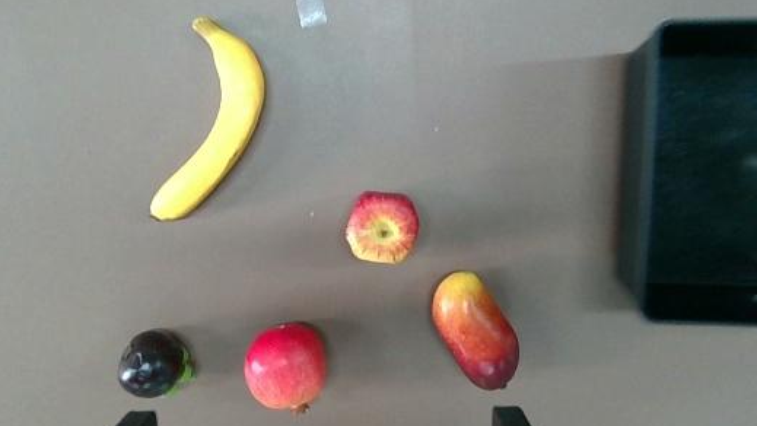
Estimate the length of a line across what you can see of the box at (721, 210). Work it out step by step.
True size ≈ 27.8 cm
Endpoints: (721, 21), (721, 323)
Size in pixels = 323 - 21 = 302 px
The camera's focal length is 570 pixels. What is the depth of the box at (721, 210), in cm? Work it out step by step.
Distance = focal length × true size / size in pixels = 570 × 27.8 / 302 = 52.5 cm
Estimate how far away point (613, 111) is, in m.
0.534
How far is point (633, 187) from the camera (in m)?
0.526
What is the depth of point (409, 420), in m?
0.594
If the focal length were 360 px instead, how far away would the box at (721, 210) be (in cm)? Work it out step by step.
Distance = focal length × true size / size in pixels = 360 × 27.8 / 302 = 33.1 cm
